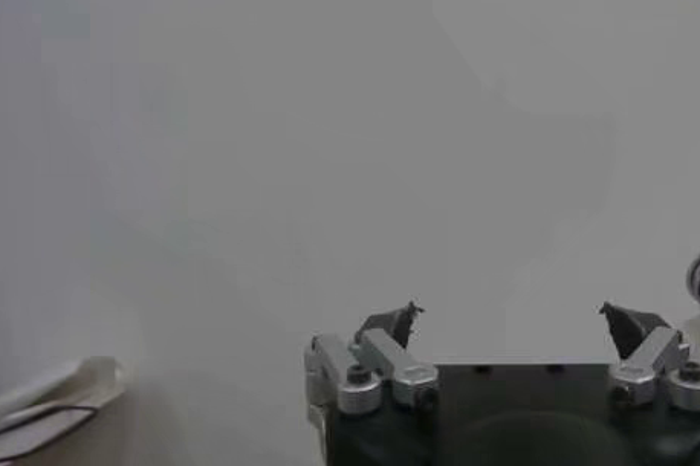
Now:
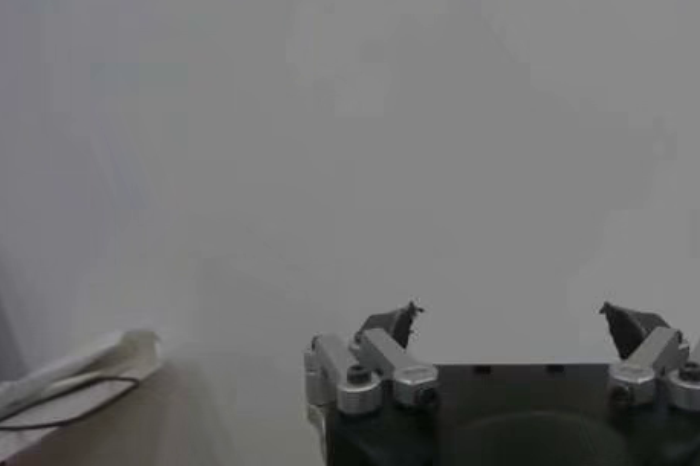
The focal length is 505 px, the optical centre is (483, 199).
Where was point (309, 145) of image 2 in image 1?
[269, 169]
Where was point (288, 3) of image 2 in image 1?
[245, 30]
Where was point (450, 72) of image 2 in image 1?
[407, 96]
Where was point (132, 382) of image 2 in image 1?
[90, 411]
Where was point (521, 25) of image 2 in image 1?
[475, 50]
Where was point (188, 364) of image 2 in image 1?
[150, 389]
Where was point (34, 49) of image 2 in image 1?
out of view
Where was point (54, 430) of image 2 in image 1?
[7, 464]
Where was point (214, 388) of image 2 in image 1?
[177, 413]
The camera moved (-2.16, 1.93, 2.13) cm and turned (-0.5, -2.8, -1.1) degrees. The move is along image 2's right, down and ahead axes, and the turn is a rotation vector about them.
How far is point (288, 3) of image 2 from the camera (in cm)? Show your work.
Match in image 1: (245, 30)
Lens distortion: small
Corrected for the turn = (245, 30) rotated by (0.5, 2.8, 1.1) degrees = (277, 25)
Disparity in y = 25 − 3 = 22 px
Pixels from centre = 25 − 199 = -174 px
Depth = (focal length × move down − pixels from centre × move ahead) / disparity = (505 × 1.93 − (-174) × 2.13) / 22 = (974.65 − (-370.62)) / 22 = 1345.27 / 22 = 61.1 cm
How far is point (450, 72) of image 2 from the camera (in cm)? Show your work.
Match in image 1: (407, 96)
Lens distortion: small
Corrected for the turn = (407, 96) rotated by (0.5, 2.8, 1.1) degrees = (434, 91)
Disparity in y = 91 − 72 = 19 px
Pixels from centre = 91 − 199 = -108 px
Depth = (focal length × move down − pixels from centre × move ahead) / disparity = (505 × 1.93 − (-108) × 2.13) / 19 = (974.65 − (-230.04)) / 19 = 1204.69 / 19 = 63.4 cm
